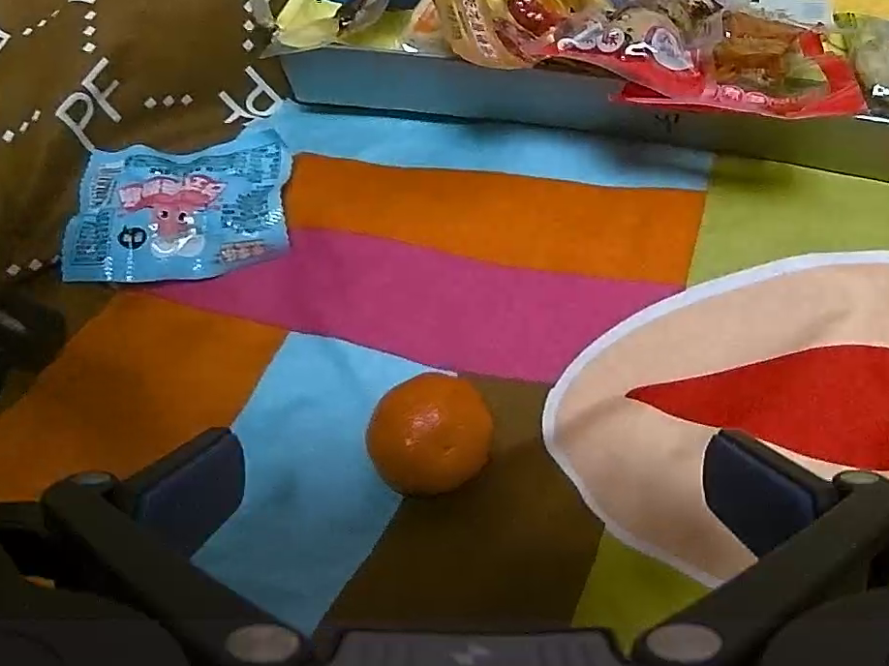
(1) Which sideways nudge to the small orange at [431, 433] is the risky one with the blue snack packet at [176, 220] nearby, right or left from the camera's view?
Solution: left
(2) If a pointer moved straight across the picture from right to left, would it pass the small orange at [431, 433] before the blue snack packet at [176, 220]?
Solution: yes
